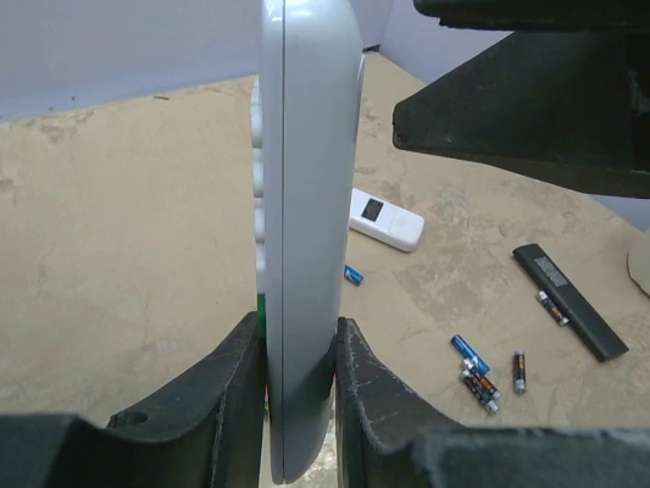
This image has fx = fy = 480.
1. Give me the range from the camera to the spot at pixel [346, 48]. (Unit: millimetres) Roughly is fine. Digits only.
83
2. How far is the spot at pixel [425, 236] from where the picture was taken, in millimetres? Roughly is fine. Digits only.
550
3. Which is closer to the camera if you compare the spot at pixel [476, 229] and the spot at pixel [498, 384]?
spot at pixel [498, 384]
4. Distance of the spot at pixel [185, 271] from the lens, in millimetres? Roughly is fine. Digits only.
444
5. Distance from camera to the spot at pixel [366, 304]: does it exceed 200mm? Answer yes or no.
Yes
6. Camera distance of the spot at pixel [576, 345], in millimetres? Roughly is fine. Digits only.
480
